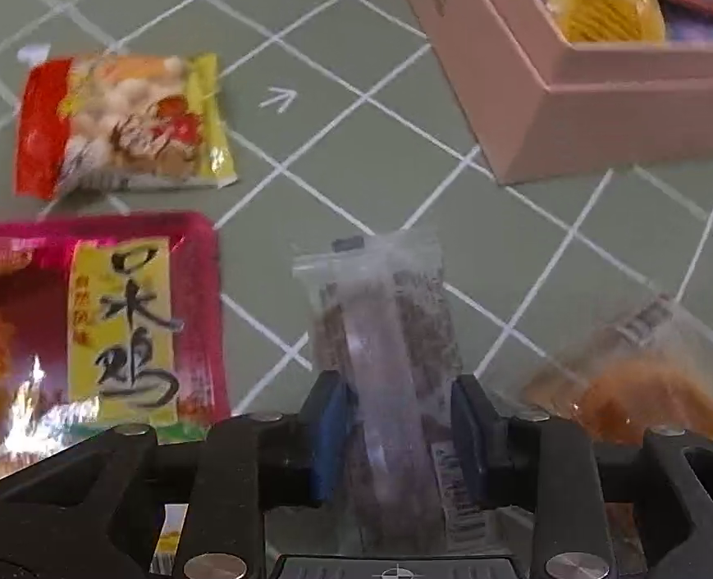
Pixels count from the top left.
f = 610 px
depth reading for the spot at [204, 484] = 3.2 in
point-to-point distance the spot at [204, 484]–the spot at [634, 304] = 6.8 in
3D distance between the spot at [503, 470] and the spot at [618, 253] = 5.6 in
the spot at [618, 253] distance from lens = 8.4 in
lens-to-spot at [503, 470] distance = 3.9 in
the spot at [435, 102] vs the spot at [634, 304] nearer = the spot at [634, 304]
